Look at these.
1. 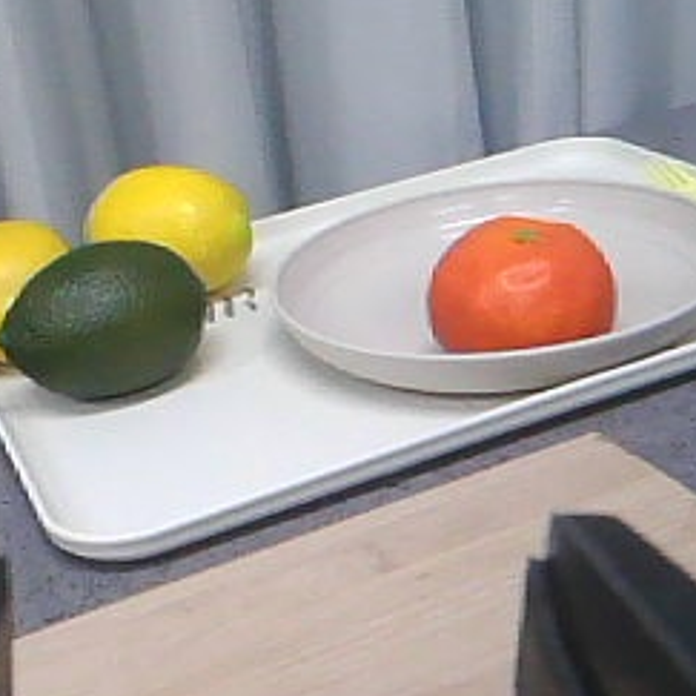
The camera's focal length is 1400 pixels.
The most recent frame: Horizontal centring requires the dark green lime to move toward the right.
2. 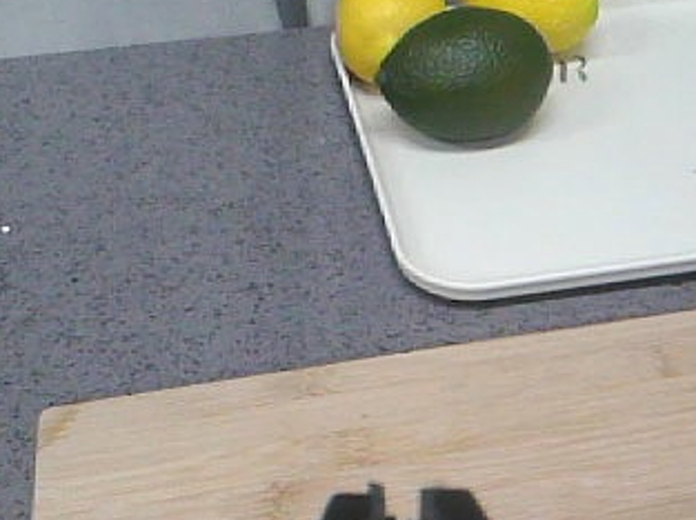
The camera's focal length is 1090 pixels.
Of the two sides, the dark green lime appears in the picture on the right.
